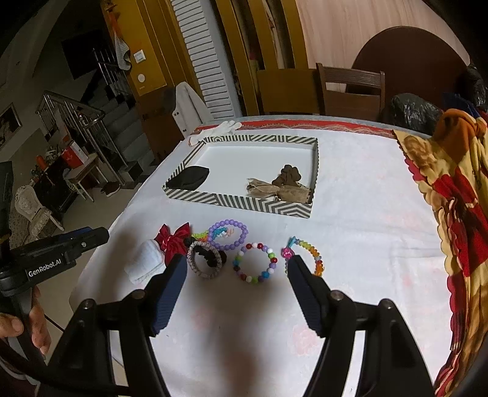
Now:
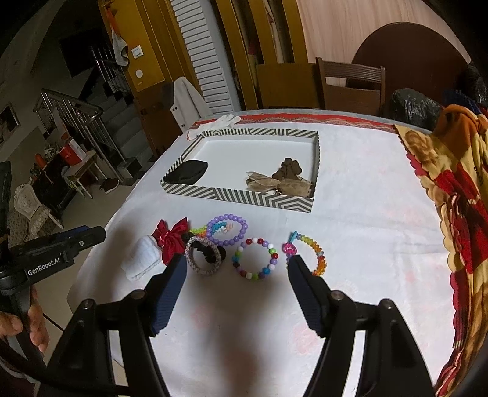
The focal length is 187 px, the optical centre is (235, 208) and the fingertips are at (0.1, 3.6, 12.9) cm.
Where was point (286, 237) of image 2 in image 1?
[285, 242]
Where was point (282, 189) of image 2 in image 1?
[282, 195]
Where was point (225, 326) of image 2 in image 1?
[226, 327]
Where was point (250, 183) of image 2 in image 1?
[251, 189]
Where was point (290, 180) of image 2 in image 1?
[289, 186]
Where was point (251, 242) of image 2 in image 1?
[251, 247]
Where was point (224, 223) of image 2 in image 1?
[225, 228]
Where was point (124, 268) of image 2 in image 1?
[127, 271]
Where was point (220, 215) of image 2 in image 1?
[221, 220]
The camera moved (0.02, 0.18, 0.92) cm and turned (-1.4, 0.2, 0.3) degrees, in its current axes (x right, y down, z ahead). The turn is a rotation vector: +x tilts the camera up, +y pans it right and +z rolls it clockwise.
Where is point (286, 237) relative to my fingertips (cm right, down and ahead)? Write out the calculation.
Same point in image 1: (285, 242)
Lens distortion: small
Corrected for the turn = (285, 242) rotated by (1.4, -0.2, -0.3) degrees = (284, 237)
Shift in x = 284 − 286 = -2 px, too small to triangulate
Depth ≈ 28.5 cm
Right of the camera ≈ 8.0 cm
Down from the camera ≈ 4.5 cm
From the fingertips = (right, down, depth) − fingertips = (8.0, 4.5, 28.5) − (0.1, 3.6, 12.9) = (7.9, 0.9, 15.6) cm
Would the fingertips close on that exact spot? no
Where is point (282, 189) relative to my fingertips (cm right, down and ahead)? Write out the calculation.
Same point in image 1: (282, 195)
Lens distortion: small
Corrected for the turn = (282, 195) rotated by (1.4, -0.2, -0.3) degrees = (281, 190)
Shift in x = 281 − 282 = -1 px, too small to triangulate
Depth ≈ 31.7 cm
Right of the camera ≈ 8.2 cm
Down from the camera ≈ -3.4 cm
From the fingertips = (right, down, depth) − fingertips = (8.2, -3.4, 31.7) − (0.1, 3.6, 12.9) = (8.1, -7.0, 18.8) cm
Would the fingertips close on that exact spot? no
